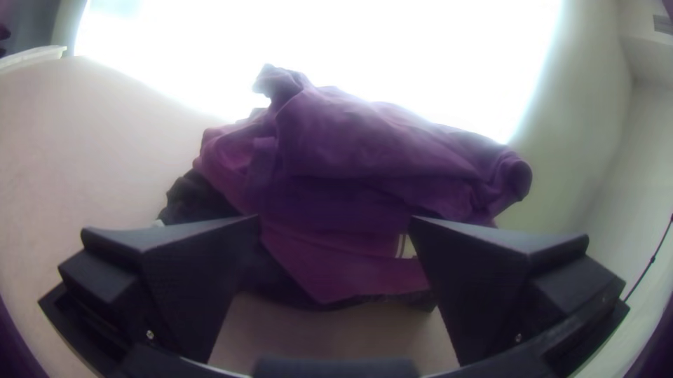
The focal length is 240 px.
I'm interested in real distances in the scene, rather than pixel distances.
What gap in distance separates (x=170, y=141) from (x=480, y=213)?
17.37 inches

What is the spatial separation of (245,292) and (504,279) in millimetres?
210

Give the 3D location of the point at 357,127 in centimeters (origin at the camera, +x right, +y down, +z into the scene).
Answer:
(1.3, -2.2, 15.7)

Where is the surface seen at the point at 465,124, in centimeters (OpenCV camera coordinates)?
(40.0, -11.4, 67.5)

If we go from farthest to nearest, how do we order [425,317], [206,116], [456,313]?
[206,116], [425,317], [456,313]

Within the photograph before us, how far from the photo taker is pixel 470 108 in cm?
65.7

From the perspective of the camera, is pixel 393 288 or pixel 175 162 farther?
pixel 175 162

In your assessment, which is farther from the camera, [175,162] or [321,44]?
[321,44]

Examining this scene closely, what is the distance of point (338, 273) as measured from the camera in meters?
0.15

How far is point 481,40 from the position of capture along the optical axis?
1.885 feet

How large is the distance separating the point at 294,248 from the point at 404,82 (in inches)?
23.94

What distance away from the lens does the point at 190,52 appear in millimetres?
610

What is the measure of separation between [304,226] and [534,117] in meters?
0.90

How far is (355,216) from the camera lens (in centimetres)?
15.5

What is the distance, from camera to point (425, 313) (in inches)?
9.64

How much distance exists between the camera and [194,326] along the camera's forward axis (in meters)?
0.05

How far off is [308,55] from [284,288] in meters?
0.60

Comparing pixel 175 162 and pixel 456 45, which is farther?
pixel 456 45

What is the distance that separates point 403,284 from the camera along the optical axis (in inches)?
6.26

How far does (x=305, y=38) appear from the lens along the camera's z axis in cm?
61.2

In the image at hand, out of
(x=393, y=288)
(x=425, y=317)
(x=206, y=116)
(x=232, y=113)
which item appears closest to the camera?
(x=393, y=288)

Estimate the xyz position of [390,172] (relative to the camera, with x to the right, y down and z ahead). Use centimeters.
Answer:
(3.5, 0.8, 15.4)

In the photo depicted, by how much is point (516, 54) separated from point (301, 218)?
0.84 meters
